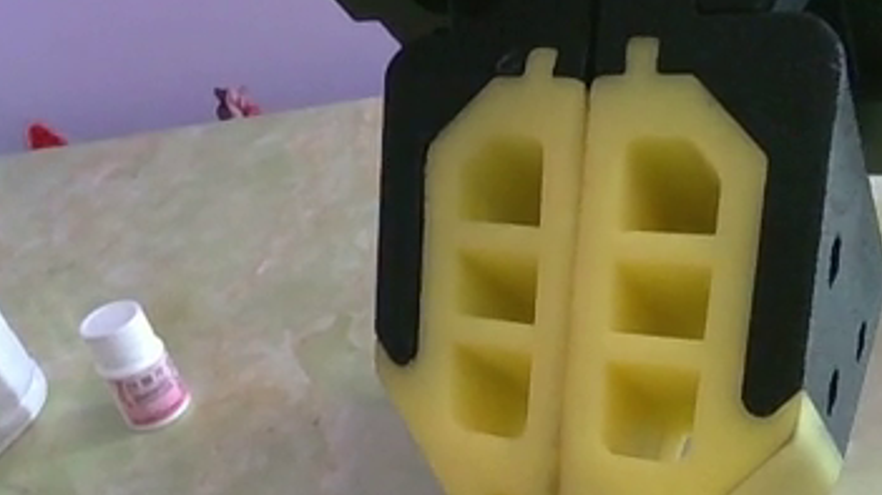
the small white bottle at (124, 345) longest visible dimension (centimeters): 6
